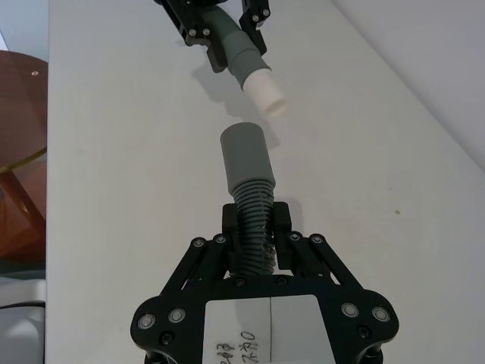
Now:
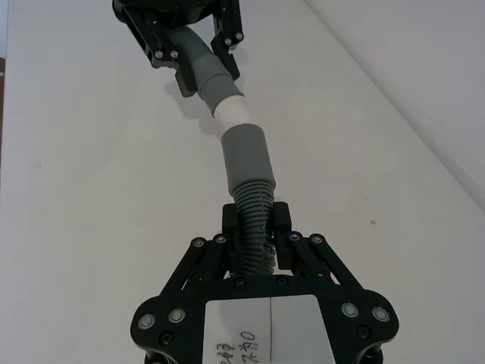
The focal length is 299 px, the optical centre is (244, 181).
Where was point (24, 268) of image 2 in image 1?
[65, 248]
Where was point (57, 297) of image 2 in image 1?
[94, 275]
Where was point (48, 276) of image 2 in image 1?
[86, 256]
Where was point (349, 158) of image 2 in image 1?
[369, 149]
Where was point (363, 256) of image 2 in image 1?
[383, 243]
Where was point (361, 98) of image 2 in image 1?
[381, 91]
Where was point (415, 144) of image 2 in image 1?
[436, 135]
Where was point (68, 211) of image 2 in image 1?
[102, 198]
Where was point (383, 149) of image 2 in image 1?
[402, 140]
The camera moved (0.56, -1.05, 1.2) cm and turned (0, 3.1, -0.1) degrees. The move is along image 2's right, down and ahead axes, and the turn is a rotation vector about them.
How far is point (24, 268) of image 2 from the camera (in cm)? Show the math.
Match in image 1: (65, 248)
Lens distortion: small
Without the rotation = (65, 248) rotated by (0, -3.1, 0.1) degrees = (42, 250)
Parallax in x = 42 - 24 = 18 px
Pixels from centre = 42 - 244 = -202 px
Depth = (focal length · move right - pixels from centre · move ahead) / parallax = (299 · 0.56 - (-202) · 1.2) / 18 = (167.44 - (-242.4)) / 18 = 409.84 / 18 = 22.8 cm
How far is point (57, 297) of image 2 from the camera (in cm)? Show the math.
Match in image 1: (94, 275)
Lens distortion: small
Without the rotation = (94, 275) rotated by (0, -3.1, 0.1) degrees = (73, 277)
Parallax in y = 277 - 297 = -20 px
Pixels from centre = 277 - 181 = 96 px
Depth = (focal length · move down - pixels from centre · move ahead) / parallax = (299 · (-1.05) - 96 · 1.2) / (-20) = (-313.95 - 115.2) / (-20) = -429.15 / (-20) = 21.5 cm
